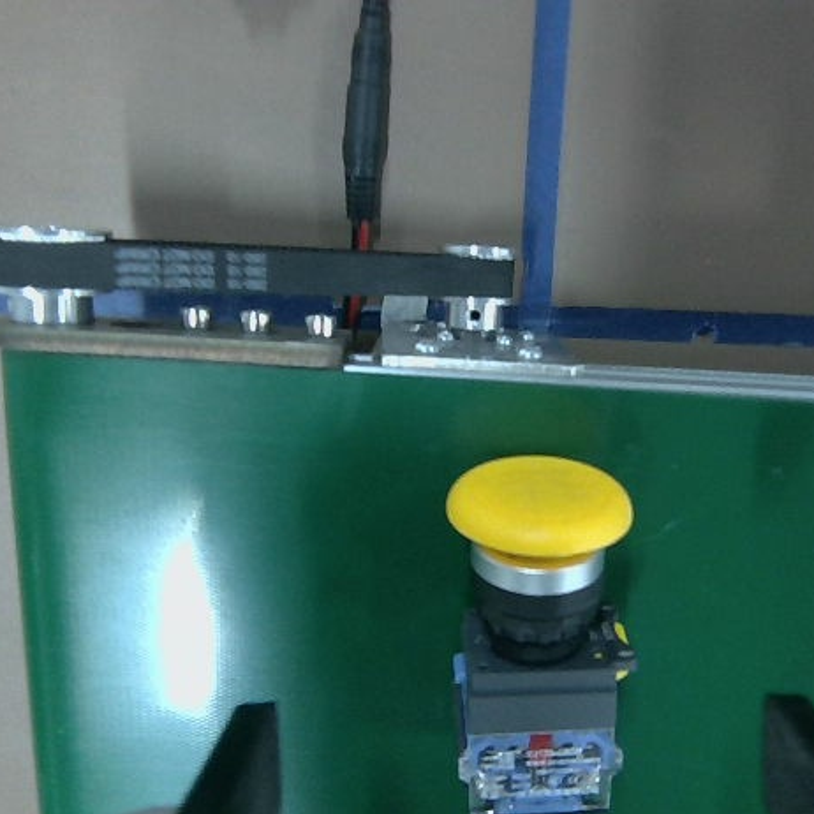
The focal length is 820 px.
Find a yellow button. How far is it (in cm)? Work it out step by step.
Pixel: (534, 506)
Opposite edges: (446, 506), (631, 506)
Span in pixels = 631 - 446 = 185 px
Real span ≈ 4.2 cm
Depth = focal length × real span / span in pixels = 820 × 4.2 / 185 = 18.6 cm
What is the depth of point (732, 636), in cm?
20.5
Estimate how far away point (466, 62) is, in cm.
23.5
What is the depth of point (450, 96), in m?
0.238
